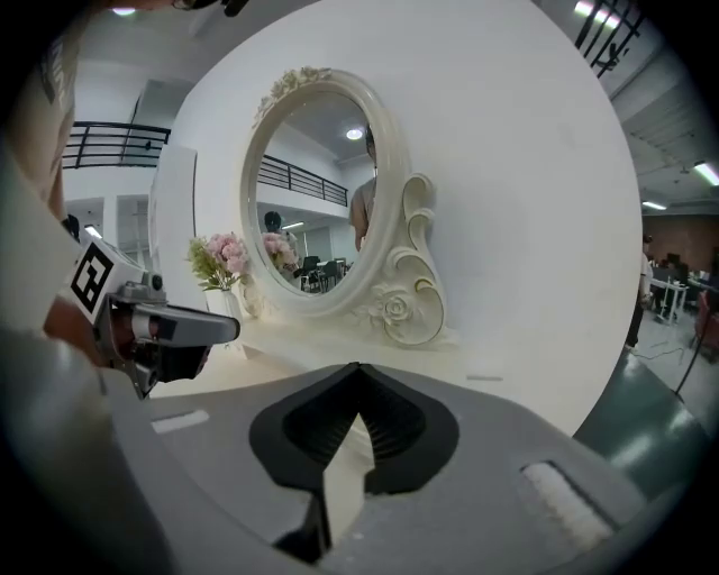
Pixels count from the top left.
* **distance camera to the spot at (498,362) (mm):** 277
* **the spot at (451,251) depth (from camera) (mm):** 275
* **the spot at (312,368) distance from viewpoint (mm):** 297
* **the spot at (410,130) depth value (mm):** 248
